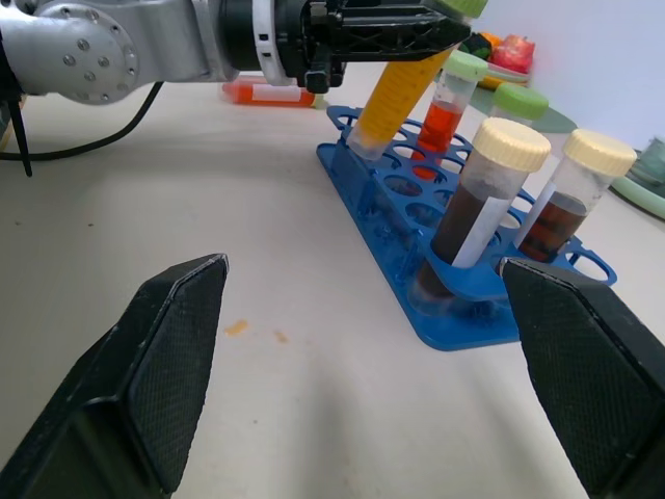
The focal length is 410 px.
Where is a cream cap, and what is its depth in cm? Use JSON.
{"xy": [504, 140], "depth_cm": 18.6}
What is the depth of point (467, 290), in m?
0.21
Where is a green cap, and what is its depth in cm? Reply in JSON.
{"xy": [515, 99], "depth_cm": 25.8}
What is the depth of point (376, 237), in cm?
29.2
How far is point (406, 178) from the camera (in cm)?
29.5
